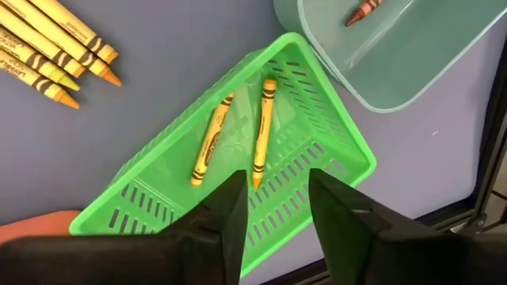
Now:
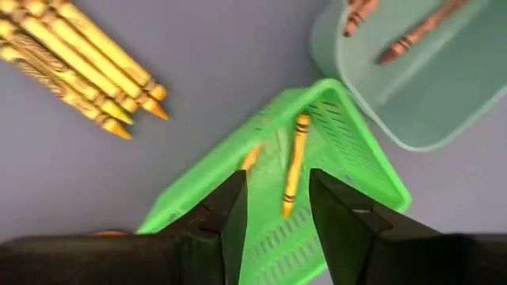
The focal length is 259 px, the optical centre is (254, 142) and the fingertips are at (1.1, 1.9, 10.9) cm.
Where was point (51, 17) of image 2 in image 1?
out of view
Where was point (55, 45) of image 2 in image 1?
out of view
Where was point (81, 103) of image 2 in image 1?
[13, 65]
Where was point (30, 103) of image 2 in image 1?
out of view
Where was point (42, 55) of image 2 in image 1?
out of view
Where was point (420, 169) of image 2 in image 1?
[386, 130]
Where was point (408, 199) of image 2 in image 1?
[373, 163]
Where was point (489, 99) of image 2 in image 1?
[455, 56]
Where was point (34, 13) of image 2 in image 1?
out of view
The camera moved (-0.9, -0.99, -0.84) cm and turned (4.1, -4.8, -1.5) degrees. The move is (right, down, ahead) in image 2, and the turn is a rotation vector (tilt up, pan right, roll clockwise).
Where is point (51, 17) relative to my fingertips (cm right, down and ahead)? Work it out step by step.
In image 1: out of view, so can't triangulate
Depth ~ 13.6 cm
Right of the camera ~ -10.8 cm
Down from the camera ~ -6.7 cm
From the fingertips = (right, down, depth) - fingertips = (-10.8, -6.7, 13.6) - (1.1, 1.9, 10.9) = (-11.9, -8.6, 2.7) cm
Between the fingers? no
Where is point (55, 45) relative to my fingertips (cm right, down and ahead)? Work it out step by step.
In image 1: out of view, so can't triangulate
Depth ~ 14.1 cm
Right of the camera ~ -11.0 cm
Down from the camera ~ -5.4 cm
From the fingertips = (right, down, depth) - fingertips = (-11.0, -5.4, 14.1) - (1.1, 1.9, 10.9) = (-12.1, -7.3, 3.2) cm
Between the fingers? no
